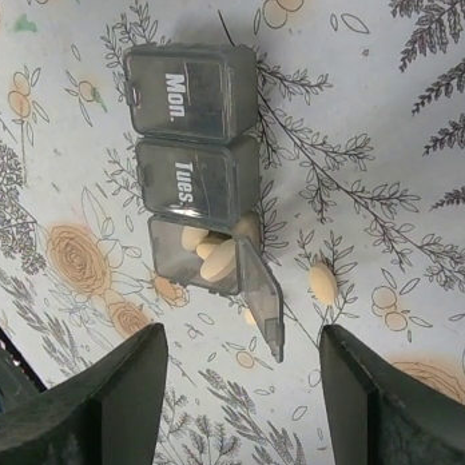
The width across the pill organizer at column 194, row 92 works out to 28 millimetres.
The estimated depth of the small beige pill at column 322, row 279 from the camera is 193 millimetres.
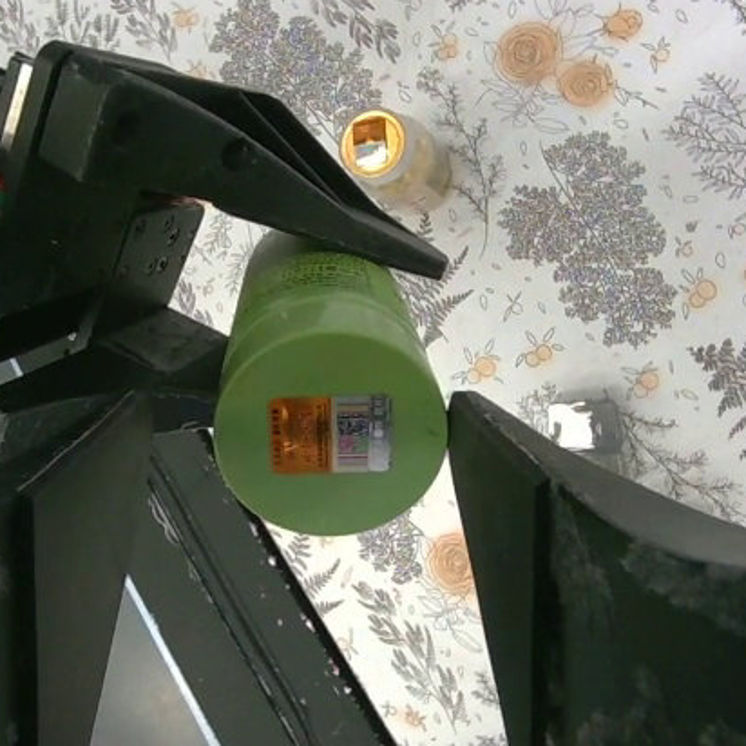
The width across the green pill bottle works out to 47 millimetres.
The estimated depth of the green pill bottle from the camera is 146 millimetres.
